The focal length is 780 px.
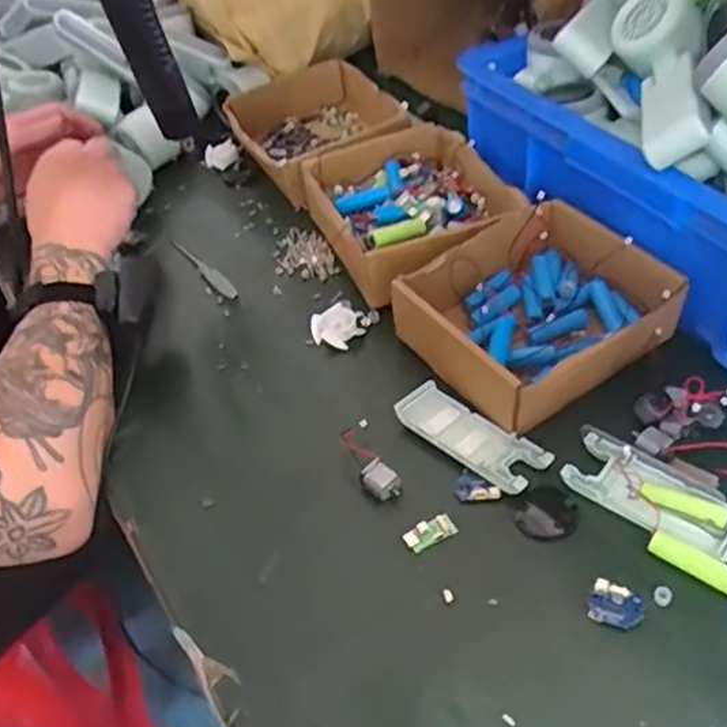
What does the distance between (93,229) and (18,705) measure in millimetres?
532

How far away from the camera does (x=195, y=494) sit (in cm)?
51.2

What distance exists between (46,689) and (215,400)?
19.69 inches

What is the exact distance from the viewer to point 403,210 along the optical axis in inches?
24.51

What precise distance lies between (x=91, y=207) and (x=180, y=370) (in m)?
0.19

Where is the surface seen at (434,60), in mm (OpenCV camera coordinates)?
(88, -371, 943)

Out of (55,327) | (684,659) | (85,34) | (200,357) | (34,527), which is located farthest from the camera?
(85,34)

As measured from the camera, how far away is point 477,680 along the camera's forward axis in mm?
407

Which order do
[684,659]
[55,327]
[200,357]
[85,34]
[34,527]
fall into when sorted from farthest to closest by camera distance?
[85,34] → [200,357] → [55,327] → [34,527] → [684,659]

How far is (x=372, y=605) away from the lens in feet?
1.45

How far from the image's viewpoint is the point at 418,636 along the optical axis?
42.6 centimetres

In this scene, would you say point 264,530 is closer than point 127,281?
Yes

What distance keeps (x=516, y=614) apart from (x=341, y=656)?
0.10m

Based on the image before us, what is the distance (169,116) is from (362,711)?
46.1 cm

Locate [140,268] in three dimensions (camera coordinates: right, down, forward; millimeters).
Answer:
(-175, -75, 615)

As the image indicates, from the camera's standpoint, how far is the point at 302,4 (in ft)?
2.62

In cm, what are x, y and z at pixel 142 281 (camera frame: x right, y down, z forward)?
(-16.9, -6.3, 59.9)

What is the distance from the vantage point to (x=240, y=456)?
0.53m

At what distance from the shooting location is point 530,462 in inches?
19.54

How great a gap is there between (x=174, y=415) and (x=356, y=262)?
176 millimetres

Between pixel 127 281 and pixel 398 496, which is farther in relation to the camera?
pixel 127 281

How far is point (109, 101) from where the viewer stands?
2.548 ft

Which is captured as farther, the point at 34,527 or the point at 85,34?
the point at 85,34
